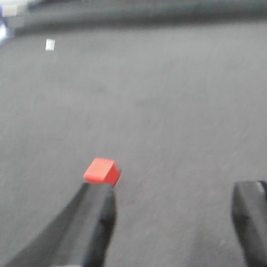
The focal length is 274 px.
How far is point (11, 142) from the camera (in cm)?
55.7
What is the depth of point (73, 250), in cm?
7.7
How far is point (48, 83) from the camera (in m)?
0.731
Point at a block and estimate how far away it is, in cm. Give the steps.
Position in the image: (102, 170)
Endpoints: (86, 169), (119, 173)
Apparent size = √((119 − 86)² + (173 − 169)²) = 33 px
Physical size ≈ 5.3 cm
Distance = focal length × physical size ÷ apparent size = 274 × 5.3 ÷ 33 = 44.0 cm
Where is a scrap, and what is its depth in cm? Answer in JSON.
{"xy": [49, 44], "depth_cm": 94.9}
